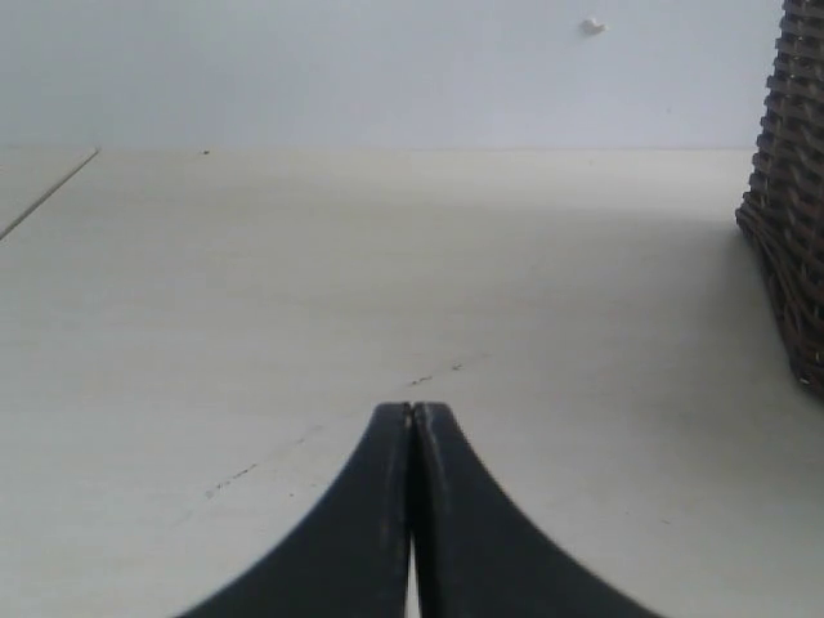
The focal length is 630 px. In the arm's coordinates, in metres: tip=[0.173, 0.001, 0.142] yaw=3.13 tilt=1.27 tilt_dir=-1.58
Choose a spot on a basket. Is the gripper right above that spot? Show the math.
Basket: at (779, 215)
Where the gripper would land: below the image
Offset right in the image ≈ 0.262 m
Offset up in the image ≈ 0.317 m
Image right, in the arm's axes = (cos(yaw), sin(yaw)) = (cos(3.13), sin(3.13)) = (-1.000, 0.012)
Image up, in the arm's axes = (-sin(yaw), cos(yaw)) = (-0.012, -1.000)
Move = offset right * image right + offset up * image up = 0.262 * (-1.000, 0.012) + 0.317 * (-0.012, -1.000) = (-0.266, -0.314) m
New position = tip + move = (0.173, 0.001) + (-0.266, -0.314) = (-0.093, -0.313) m
Distance to move = sqrt((-0.266)^2 + (-0.314)^2) = 0.412 m
Lined up (within 0.02 m)? 0.412 >= 0.02, so no
